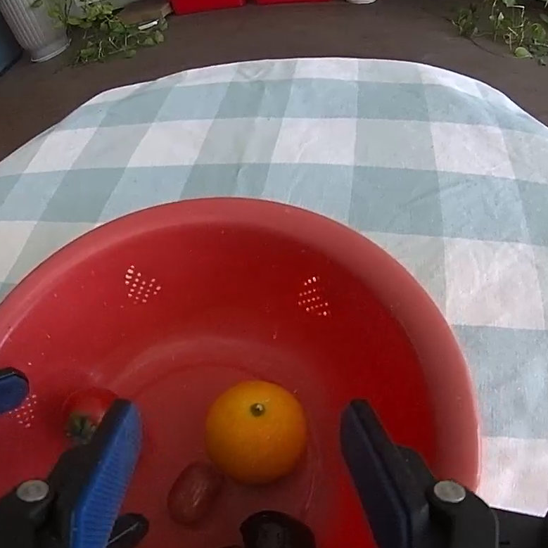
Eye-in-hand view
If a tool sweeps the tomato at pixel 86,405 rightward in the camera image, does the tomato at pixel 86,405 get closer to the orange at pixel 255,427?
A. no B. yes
B
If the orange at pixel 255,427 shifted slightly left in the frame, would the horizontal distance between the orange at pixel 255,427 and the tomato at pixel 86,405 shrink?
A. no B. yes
B
